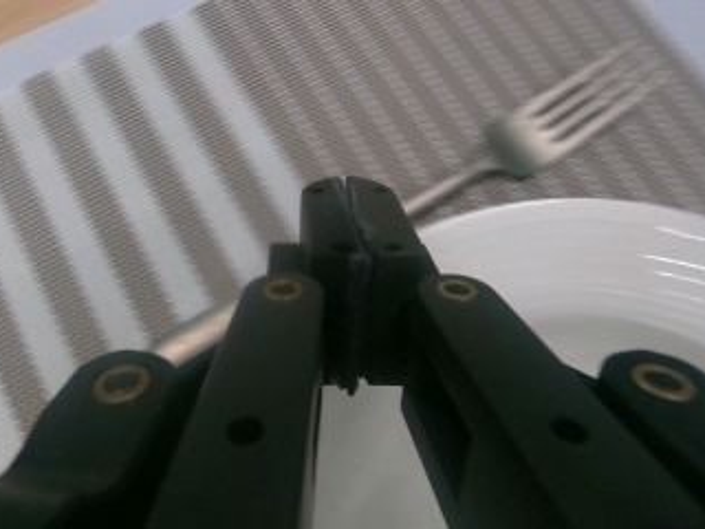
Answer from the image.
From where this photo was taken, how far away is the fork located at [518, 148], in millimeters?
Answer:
Roughly 180 mm
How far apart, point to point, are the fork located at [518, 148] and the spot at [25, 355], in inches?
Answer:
Roughly 7.2 in
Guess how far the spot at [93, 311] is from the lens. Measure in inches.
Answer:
Roughly 5.8 in
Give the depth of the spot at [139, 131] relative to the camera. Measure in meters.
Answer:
Roughly 0.166 m
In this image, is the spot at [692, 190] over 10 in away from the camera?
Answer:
No
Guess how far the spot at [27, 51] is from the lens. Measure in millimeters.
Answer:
Roughly 170 mm
